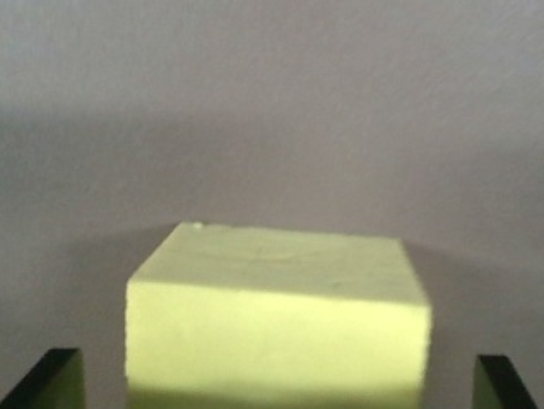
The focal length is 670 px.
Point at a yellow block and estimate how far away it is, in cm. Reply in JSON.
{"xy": [274, 379], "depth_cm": 13.2}
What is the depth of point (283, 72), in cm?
18.8
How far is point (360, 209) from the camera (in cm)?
19.1
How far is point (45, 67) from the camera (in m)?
0.188
